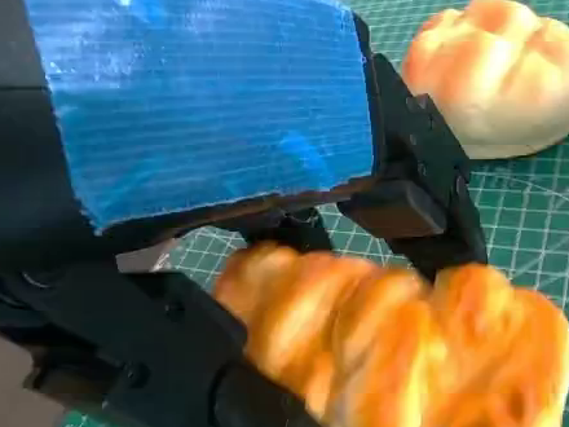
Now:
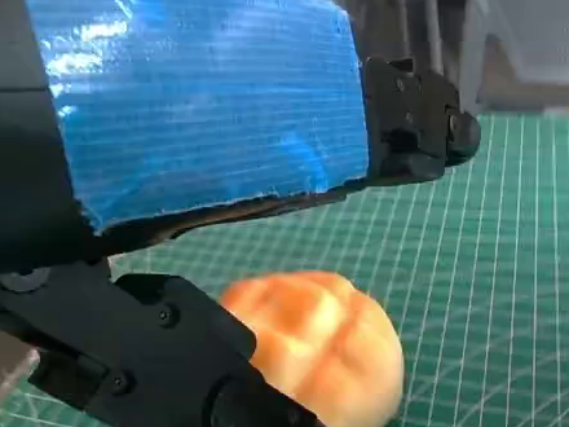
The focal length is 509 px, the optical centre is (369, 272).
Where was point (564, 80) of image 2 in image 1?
out of view
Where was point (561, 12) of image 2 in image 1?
out of view
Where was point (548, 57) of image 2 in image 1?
out of view
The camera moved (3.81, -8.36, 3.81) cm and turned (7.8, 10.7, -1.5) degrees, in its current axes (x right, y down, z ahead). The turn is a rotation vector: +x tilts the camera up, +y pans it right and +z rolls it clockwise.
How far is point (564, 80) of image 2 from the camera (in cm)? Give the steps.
In image 1: out of view, so can't triangulate
Depth by eye ≈ 72.1 cm
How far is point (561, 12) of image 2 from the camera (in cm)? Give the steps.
In image 1: out of view, so can't triangulate
Depth by eye ≈ 65.3 cm
